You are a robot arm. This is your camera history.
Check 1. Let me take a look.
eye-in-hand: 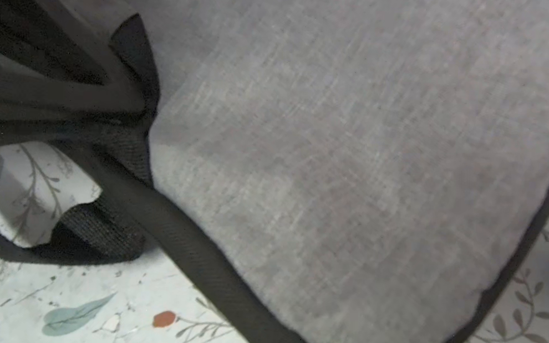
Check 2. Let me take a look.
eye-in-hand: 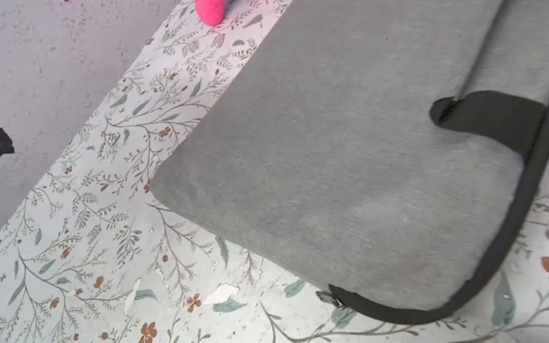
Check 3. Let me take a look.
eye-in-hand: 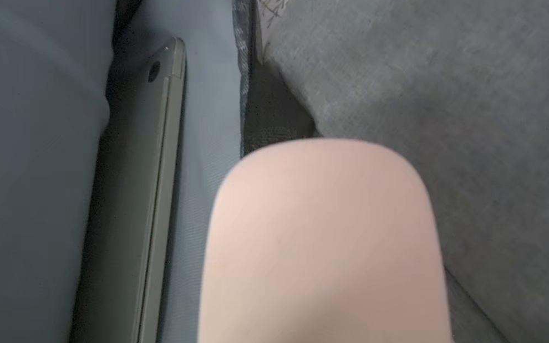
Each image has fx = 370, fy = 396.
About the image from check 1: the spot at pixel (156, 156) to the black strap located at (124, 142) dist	0.5 in.
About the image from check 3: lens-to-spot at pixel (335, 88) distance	6.8 in.
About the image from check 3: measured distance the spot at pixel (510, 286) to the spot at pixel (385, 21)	4.4 in.
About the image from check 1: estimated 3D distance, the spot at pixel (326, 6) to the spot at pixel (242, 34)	1.1 in.
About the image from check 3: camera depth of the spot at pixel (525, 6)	4.7 in.
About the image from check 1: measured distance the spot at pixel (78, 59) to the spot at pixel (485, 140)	5.1 in.
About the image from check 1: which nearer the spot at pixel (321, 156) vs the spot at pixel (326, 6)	The spot at pixel (321, 156).
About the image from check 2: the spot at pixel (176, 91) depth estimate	21.2 in.
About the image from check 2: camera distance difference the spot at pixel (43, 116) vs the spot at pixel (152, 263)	11.3 in.
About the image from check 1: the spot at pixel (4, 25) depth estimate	5.1 in.
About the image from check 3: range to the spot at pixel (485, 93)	4.8 in.
